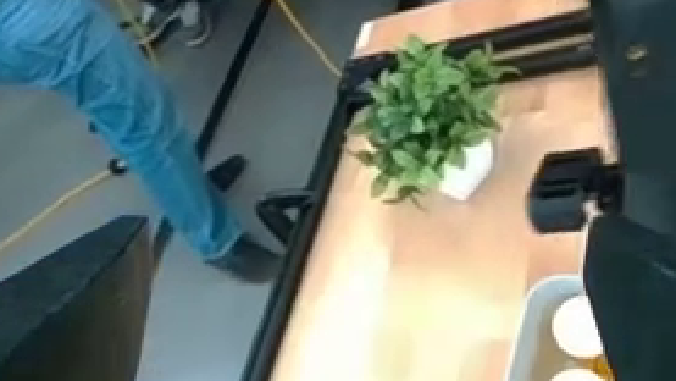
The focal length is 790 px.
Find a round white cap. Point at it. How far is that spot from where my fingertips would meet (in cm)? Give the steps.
Where the fingertips would meet: at (366, 251), depth ≈ 11.0 cm
Round white cap: at (574, 333), depth ≈ 56.4 cm
Forward = object depth - fingertip depth = 56.4 - 11.0 = 45.4 cm
Right of the fingertips ≈ 19.1 cm
Down from the fingertips ≈ 13.9 cm
Total distance = sqrt(forward^2 + right^2 + down^2) = sqrt(45.4^2 + 19.1^2 + 13.9^2) = 51.2 cm
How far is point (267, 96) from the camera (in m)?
2.707
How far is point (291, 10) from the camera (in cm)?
301.9
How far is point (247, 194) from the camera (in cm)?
239.2
